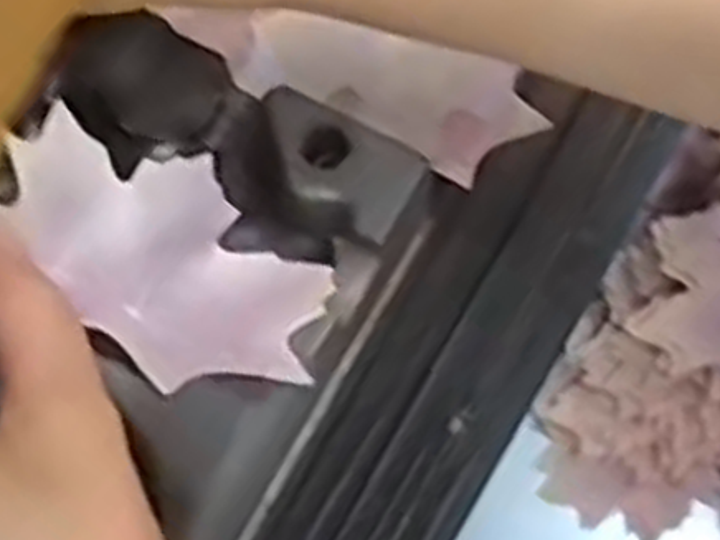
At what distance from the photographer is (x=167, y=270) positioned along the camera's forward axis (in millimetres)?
298

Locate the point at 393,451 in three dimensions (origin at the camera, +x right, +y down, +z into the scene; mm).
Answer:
(11, 59, 410)

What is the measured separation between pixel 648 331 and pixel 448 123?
11.2 centimetres

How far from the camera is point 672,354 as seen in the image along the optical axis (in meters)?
0.435

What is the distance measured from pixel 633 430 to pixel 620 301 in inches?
1.91

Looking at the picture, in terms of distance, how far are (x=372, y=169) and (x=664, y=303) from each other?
6.63 inches

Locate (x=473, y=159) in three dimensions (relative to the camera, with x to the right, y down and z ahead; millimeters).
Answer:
(35, -34, 387)

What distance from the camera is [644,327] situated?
0.440 metres

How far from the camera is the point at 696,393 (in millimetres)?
433

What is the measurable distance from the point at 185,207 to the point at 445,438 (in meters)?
0.146

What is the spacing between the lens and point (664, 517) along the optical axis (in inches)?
17.83

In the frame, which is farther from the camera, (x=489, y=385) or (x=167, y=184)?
(x=489, y=385)

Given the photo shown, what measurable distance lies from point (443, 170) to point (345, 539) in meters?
0.123

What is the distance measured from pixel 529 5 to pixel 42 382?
0.453ft

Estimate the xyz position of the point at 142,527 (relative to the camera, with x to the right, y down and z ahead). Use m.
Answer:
(-0.040, 0.048, 0.233)

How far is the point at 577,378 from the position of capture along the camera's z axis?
0.462m

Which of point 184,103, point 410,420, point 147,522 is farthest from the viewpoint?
point 410,420

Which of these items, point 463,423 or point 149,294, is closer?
point 149,294

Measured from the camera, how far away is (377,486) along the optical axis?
16.14 inches

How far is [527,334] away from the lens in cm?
43.5

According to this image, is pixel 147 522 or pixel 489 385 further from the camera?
pixel 489 385

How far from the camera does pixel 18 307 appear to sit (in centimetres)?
25.3

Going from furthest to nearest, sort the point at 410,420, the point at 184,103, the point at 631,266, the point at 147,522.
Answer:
the point at 631,266
the point at 410,420
the point at 184,103
the point at 147,522
